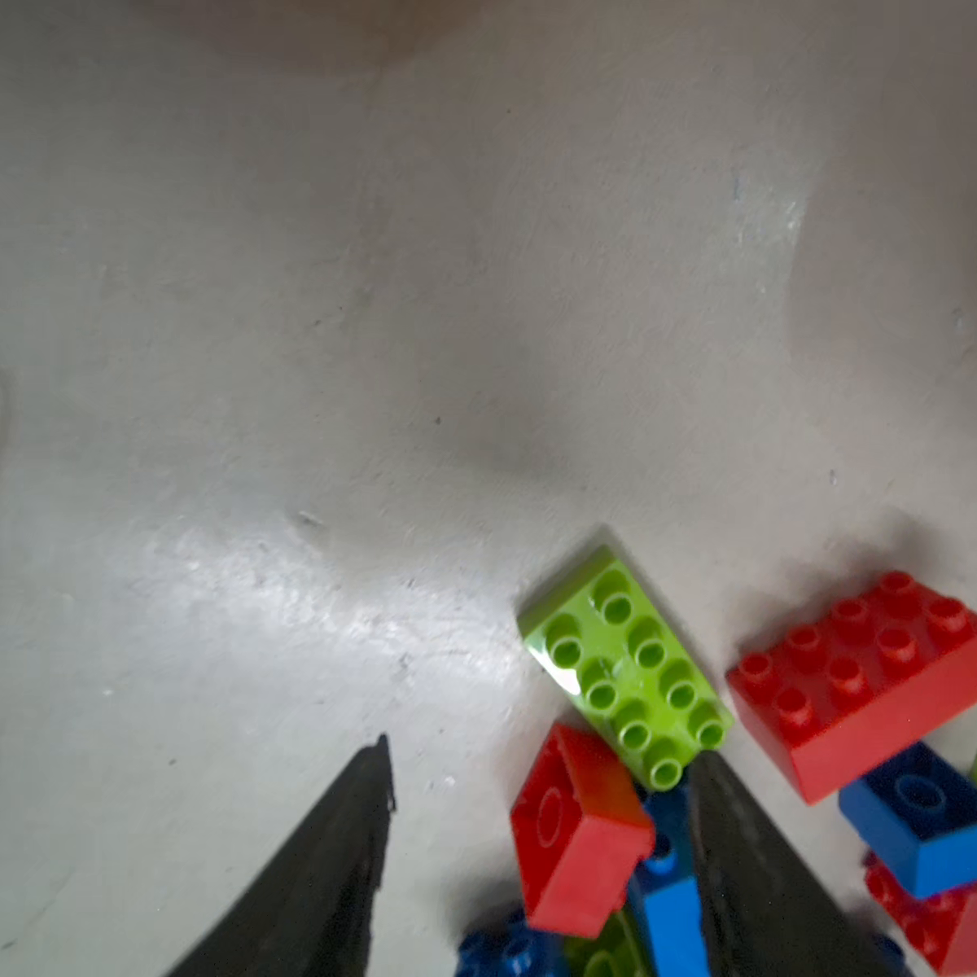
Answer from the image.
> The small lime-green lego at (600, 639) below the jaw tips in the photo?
No.
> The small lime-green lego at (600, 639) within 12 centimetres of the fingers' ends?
Yes.
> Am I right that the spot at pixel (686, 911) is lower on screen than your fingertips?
Yes.
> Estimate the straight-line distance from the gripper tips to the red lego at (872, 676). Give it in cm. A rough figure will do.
Approx. 10 centimetres.
